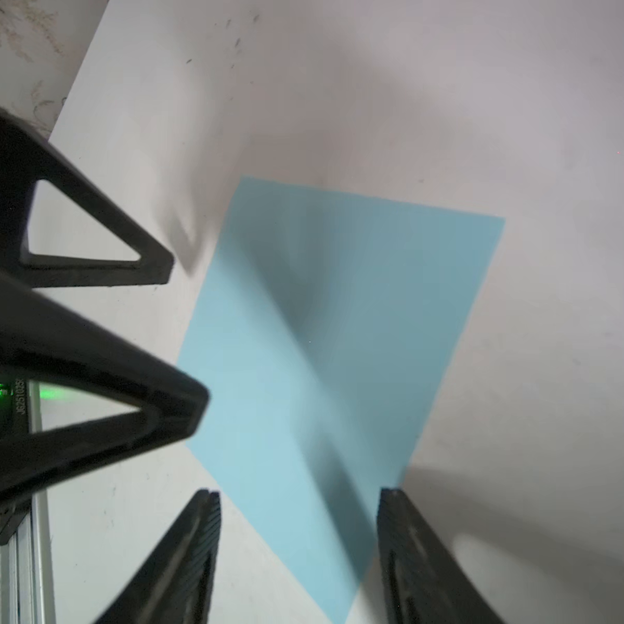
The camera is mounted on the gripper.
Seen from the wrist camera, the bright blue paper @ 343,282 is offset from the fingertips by 1.6 cm to the right.
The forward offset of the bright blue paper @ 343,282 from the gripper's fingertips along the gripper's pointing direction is 4.9 cm.
